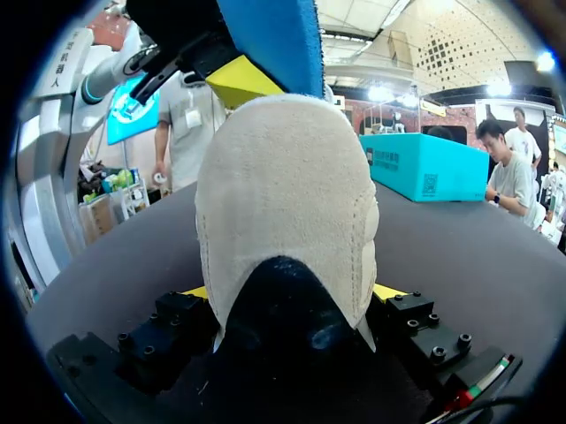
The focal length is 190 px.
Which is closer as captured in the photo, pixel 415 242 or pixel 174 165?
pixel 415 242

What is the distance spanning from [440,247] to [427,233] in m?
0.037

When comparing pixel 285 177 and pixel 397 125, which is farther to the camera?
pixel 397 125

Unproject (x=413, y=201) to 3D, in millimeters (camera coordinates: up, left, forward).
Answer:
(32, -242, 327)

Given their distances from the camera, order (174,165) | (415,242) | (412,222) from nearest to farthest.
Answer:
(415,242), (412,222), (174,165)

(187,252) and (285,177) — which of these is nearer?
(285,177)

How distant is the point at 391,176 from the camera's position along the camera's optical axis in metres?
0.411

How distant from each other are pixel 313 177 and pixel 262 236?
2.3 cm

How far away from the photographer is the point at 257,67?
5.9 cm

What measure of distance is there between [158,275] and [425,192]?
0.459m

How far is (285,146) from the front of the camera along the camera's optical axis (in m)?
0.052

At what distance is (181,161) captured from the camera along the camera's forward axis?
30.70 inches

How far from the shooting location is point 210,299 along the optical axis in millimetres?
66

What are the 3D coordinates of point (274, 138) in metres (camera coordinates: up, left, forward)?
(0.023, 0.006, 0.051)

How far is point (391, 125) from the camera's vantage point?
411.9 centimetres

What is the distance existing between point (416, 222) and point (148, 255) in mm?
380

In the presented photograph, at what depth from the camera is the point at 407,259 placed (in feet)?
0.535

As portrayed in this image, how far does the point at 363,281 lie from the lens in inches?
2.55

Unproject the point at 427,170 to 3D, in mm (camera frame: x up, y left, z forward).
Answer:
(94, -267, 298)

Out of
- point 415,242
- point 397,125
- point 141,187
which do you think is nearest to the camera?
point 415,242

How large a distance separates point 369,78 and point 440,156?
21.229 ft

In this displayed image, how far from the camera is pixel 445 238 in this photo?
0.189 m

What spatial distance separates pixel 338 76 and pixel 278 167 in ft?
22.710
